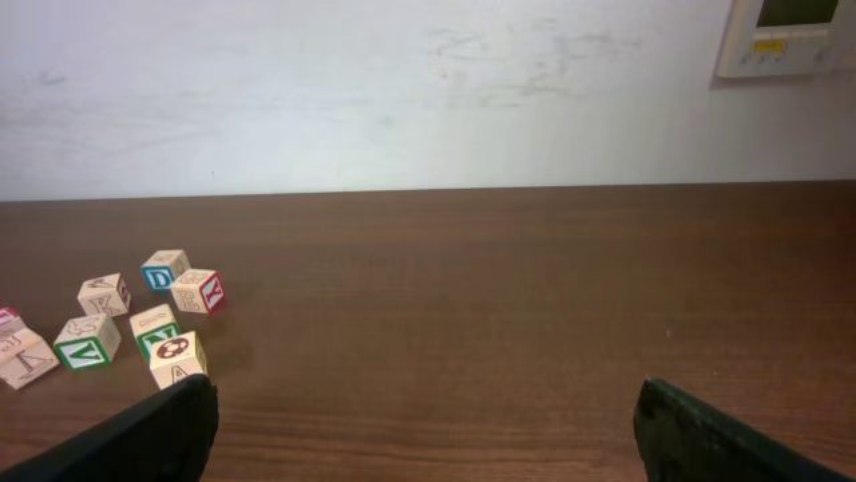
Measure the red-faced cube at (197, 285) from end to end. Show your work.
Actual size: about 4.0 cm
Edges: (197, 269), (197, 312)
Size in the image = 312 - 269 = 43 px
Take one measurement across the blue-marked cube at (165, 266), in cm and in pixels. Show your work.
Actual size: about 4.5 cm
Edges: (149, 285), (180, 250)
Size in the image = sqrt((180 - 149)^2 + (285 - 250)^2) = 47 px
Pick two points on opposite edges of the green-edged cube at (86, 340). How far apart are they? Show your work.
Actual size: about 4.0 cm
Edges: (82, 318), (92, 366)
Size in the image = sqrt((92 - 82)^2 + (366 - 318)^2) = 49 px
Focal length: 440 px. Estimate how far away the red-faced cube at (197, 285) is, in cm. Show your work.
Distance = focal length * actual size / size in the image = 440 * 4.0 / 43 = 40.9 cm
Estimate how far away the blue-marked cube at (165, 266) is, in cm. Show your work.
Distance = focal length * actual size / size in the image = 440 * 4.5 / 47 = 42.1 cm
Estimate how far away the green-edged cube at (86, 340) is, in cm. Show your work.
Distance = focal length * actual size / size in the image = 440 * 4.0 / 49 = 35.9 cm
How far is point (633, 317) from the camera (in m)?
0.37
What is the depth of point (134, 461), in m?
0.07
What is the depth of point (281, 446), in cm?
27.9
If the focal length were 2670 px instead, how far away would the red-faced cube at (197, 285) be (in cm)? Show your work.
Distance = focal length * actual size / size in the image = 2670 * 4.0 / 43 = 248.4 cm
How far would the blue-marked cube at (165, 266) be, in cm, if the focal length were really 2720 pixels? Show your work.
Distance = focal length * actual size / size in the image = 2720 * 4.5 / 47 = 260.4 cm
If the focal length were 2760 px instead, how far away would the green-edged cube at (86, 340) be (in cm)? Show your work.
Distance = focal length * actual size / size in the image = 2760 * 4.0 / 49 = 225.3 cm
